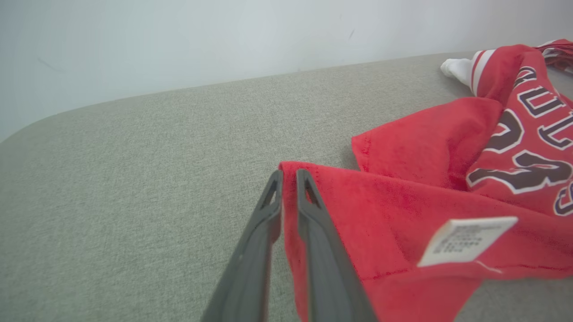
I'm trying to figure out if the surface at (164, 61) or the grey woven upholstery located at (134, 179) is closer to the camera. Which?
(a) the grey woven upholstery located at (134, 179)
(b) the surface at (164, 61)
a
